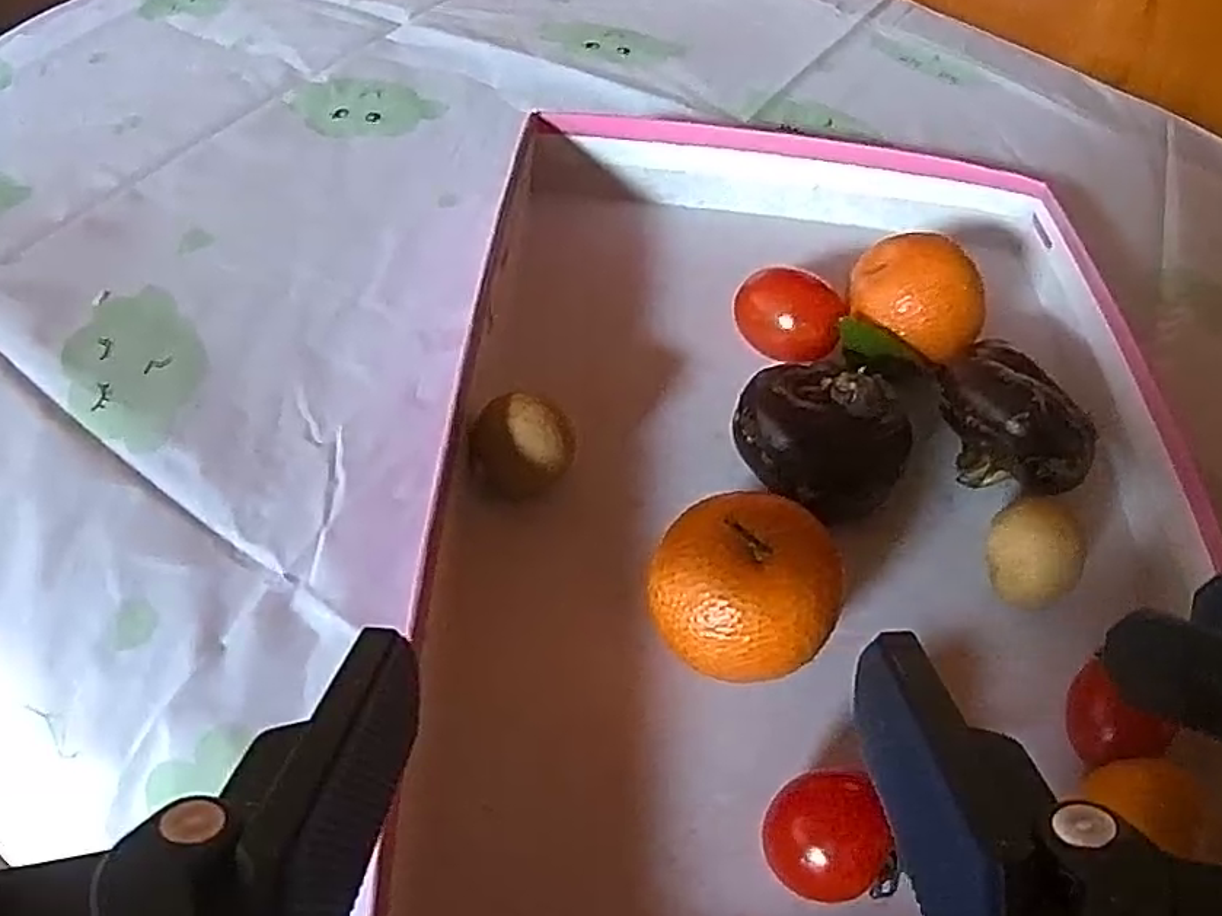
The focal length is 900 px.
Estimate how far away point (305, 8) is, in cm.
39.2
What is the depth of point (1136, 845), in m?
0.066
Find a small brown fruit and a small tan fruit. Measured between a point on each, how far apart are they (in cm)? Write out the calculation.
Small brown fruit: at (522, 446), depth: about 19.6 cm
Small tan fruit: at (1036, 552), depth: about 19.1 cm
Offset across the image: about 12.0 cm
Depth offset = 19.6 - 19.1 = 0.5 cm
Straight-line distance = sqrt(offset across the image^2 + depth offset^2) = sqrt(12.0^2 + 0.5^2) = 12.0 cm
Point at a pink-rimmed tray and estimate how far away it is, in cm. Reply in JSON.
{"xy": [482, 326], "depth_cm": 21.7}
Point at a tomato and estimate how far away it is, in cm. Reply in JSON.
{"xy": [828, 836], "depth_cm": 14.1}
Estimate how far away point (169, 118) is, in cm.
31.8
